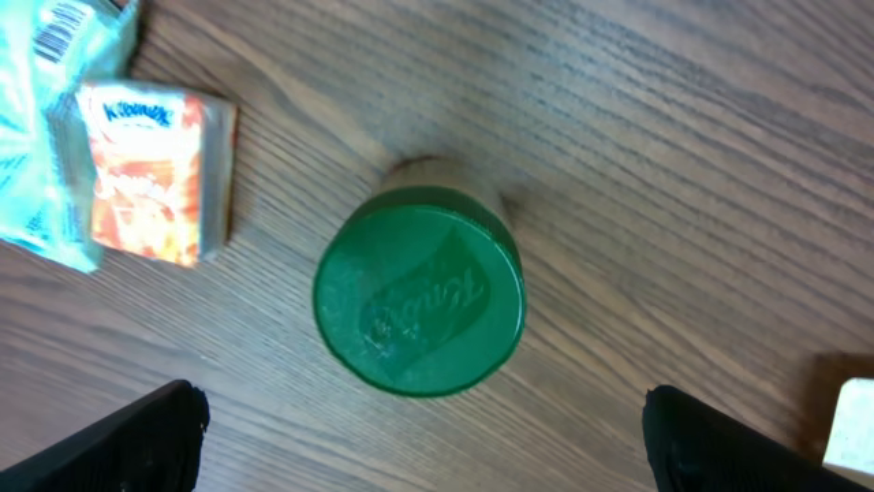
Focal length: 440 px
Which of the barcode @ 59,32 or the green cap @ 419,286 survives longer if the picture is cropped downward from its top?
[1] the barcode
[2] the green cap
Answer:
2
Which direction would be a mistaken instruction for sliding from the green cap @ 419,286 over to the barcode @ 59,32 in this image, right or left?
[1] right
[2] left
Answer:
1
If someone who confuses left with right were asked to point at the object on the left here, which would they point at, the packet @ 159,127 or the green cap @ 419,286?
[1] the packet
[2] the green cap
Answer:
2
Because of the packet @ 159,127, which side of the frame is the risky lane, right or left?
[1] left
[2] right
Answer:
1
